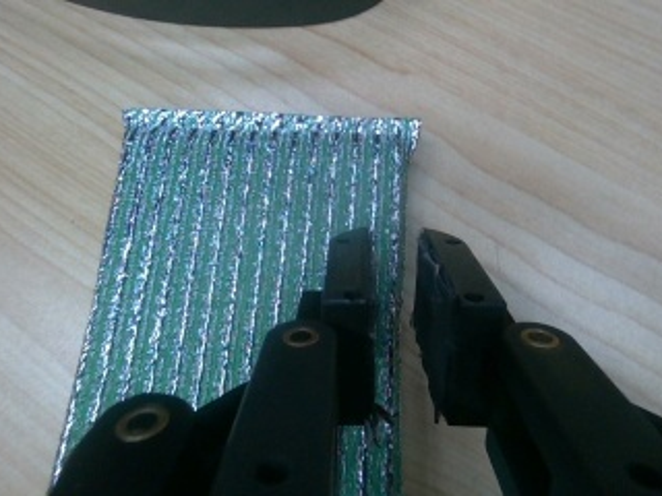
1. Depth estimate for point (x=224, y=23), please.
0.166 m
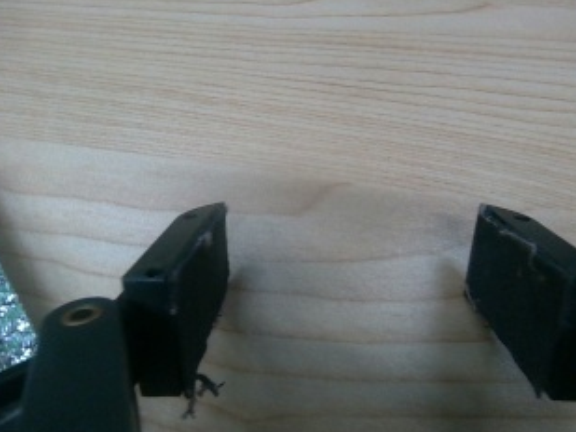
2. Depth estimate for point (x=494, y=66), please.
0.143 m
